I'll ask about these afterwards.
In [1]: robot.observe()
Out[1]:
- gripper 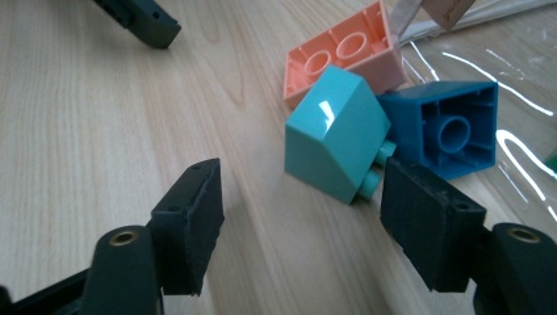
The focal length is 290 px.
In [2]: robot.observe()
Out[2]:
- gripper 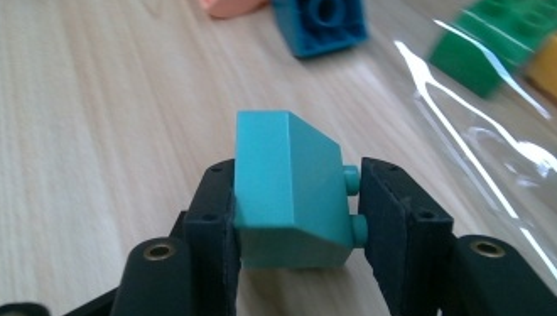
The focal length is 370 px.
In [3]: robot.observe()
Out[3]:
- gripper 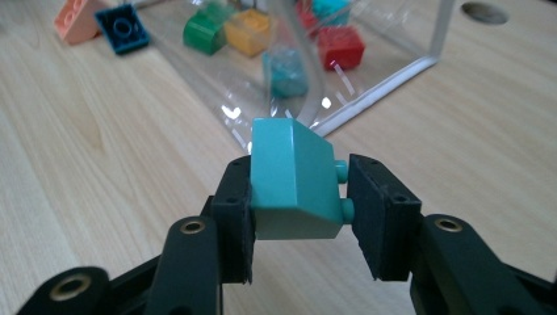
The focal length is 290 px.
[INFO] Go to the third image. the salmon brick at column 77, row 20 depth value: 244 mm.
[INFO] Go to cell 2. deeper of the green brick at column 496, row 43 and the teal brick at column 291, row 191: The green brick.
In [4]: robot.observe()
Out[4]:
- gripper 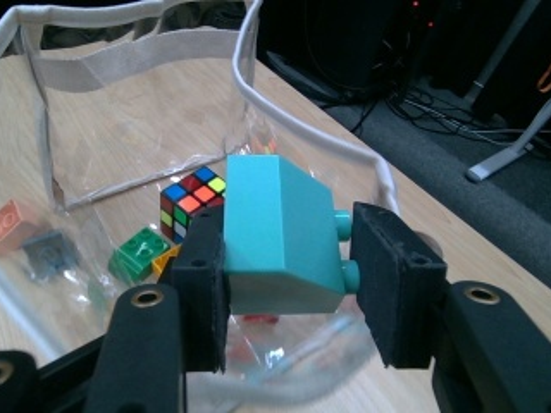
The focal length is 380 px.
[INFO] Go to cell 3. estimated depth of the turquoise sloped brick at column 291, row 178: 83 mm.
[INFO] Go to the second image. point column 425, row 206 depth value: 72 mm.
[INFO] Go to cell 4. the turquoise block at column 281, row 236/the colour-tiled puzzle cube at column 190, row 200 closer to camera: The turquoise block.
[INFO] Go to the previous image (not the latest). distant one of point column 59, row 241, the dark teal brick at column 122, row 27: The dark teal brick at column 122, row 27.
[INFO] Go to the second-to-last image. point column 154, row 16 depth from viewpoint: 287 mm.
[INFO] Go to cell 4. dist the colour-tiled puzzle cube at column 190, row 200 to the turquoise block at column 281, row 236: 256 mm.
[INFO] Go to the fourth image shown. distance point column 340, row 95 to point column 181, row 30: 1608 mm.
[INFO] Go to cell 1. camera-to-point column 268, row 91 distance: 138 mm.
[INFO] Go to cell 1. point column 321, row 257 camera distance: 98 mm.
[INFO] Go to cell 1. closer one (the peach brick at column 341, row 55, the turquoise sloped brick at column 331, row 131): The turquoise sloped brick.
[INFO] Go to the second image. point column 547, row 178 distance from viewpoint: 134 mm.
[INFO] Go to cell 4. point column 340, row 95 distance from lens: 1806 mm.
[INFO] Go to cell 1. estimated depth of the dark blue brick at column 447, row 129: 107 mm.
